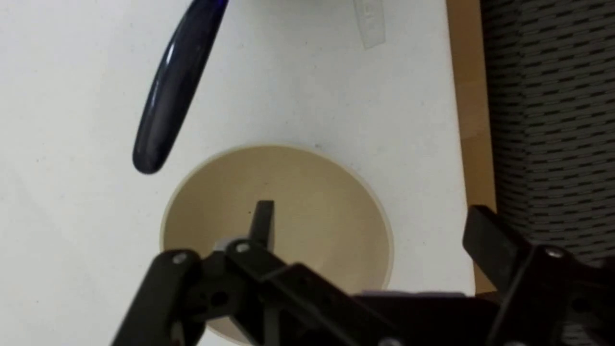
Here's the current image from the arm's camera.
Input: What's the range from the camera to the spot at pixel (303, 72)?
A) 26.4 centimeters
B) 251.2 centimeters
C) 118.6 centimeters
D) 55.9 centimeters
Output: A
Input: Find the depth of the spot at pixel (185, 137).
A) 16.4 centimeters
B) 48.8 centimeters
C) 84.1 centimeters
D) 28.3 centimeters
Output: D
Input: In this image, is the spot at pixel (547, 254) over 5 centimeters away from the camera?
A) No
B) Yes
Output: B
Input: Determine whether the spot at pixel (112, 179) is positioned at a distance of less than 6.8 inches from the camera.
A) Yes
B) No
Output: B
